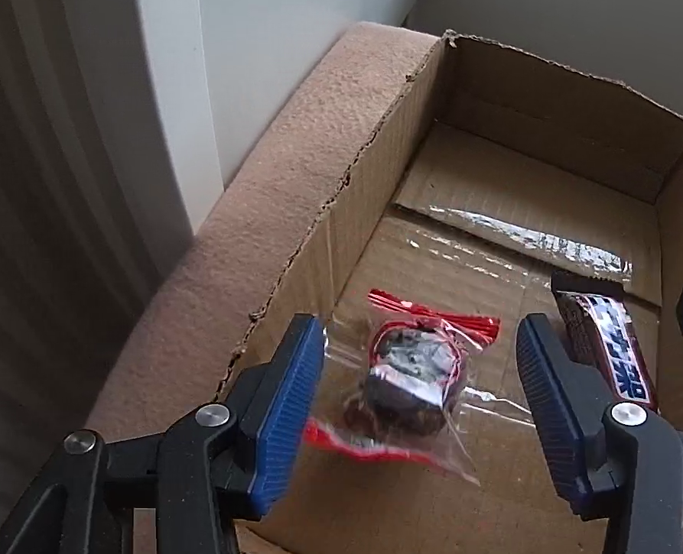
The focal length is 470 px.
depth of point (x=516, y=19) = 642 mm
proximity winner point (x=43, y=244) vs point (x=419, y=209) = point (x=419, y=209)
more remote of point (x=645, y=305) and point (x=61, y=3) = point (x=645, y=305)
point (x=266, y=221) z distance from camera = 226 mm
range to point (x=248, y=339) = 122 mm
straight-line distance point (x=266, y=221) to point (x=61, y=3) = 138 mm
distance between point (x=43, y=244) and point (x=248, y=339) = 231 mm
